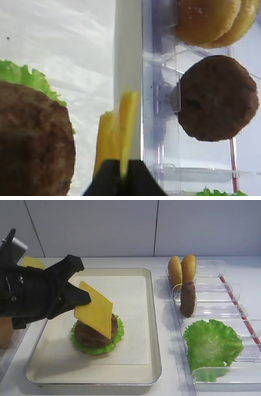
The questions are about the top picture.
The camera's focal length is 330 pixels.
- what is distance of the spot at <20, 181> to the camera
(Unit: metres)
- About 0.189m.
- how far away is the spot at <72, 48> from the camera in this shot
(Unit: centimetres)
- 28.8cm, roughly.
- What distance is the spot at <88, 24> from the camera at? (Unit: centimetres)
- 30.7cm, roughly.
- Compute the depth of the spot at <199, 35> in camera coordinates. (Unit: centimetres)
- Looks like 35.6cm.
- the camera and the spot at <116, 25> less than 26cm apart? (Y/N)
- N
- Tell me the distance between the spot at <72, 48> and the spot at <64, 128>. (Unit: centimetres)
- Around 9.5cm.
